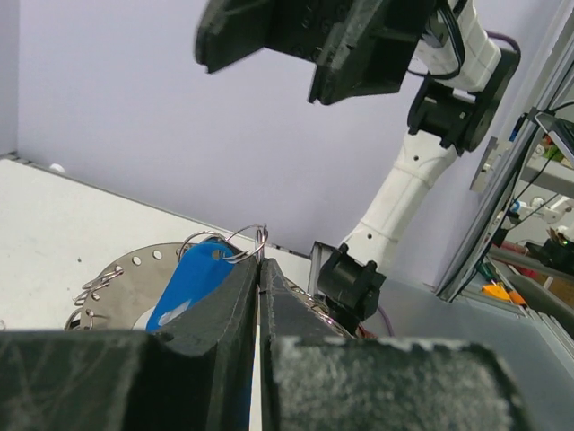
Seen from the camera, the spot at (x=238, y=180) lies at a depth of 33.5 in.
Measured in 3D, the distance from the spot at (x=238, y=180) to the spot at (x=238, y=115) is 5.4 in.
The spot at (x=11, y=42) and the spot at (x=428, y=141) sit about 33.4 in from each other.
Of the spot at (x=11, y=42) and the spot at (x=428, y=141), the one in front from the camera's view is the spot at (x=428, y=141).
